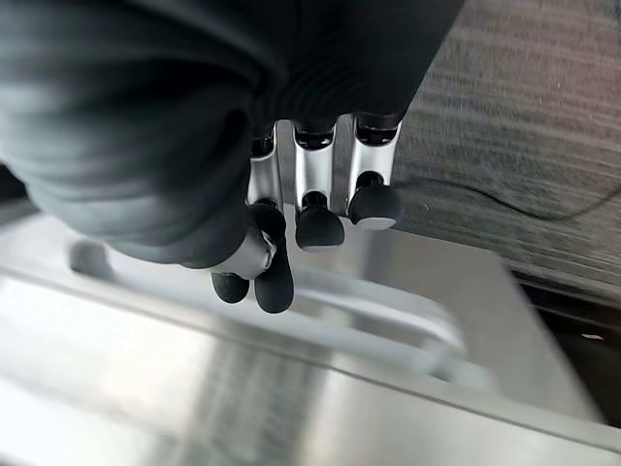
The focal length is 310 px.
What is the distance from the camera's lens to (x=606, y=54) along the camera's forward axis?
0.432 meters

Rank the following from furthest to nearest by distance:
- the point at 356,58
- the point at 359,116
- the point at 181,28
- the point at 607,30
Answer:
the point at 607,30
the point at 359,116
the point at 356,58
the point at 181,28

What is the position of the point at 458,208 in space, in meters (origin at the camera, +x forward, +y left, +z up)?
(0.586, -0.310, 0.075)

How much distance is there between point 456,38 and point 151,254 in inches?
23.05

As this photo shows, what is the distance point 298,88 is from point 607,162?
660 mm

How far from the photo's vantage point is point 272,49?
0.054 m

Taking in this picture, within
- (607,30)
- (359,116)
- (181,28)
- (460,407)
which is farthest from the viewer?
(607,30)

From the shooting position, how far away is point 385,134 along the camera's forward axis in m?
0.125

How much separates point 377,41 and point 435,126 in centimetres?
54.5

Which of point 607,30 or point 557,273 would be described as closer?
point 607,30

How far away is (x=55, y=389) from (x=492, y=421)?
277 millimetres

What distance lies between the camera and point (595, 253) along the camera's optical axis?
0.555m

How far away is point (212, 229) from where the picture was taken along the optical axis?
0.241 ft

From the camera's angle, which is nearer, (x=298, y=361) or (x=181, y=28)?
(x=181, y=28)

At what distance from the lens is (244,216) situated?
0.271 ft

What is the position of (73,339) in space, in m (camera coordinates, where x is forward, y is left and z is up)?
(0.224, 0.162, -0.067)

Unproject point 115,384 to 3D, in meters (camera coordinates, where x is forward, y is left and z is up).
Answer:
(0.212, 0.124, -0.094)

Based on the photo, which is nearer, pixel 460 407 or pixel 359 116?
pixel 359 116

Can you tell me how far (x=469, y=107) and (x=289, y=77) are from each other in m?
0.562

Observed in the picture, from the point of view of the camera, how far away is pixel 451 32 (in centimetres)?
47.2

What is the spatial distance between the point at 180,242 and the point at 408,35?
68mm

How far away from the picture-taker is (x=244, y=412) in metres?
0.210

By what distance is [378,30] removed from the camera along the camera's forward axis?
63 millimetres
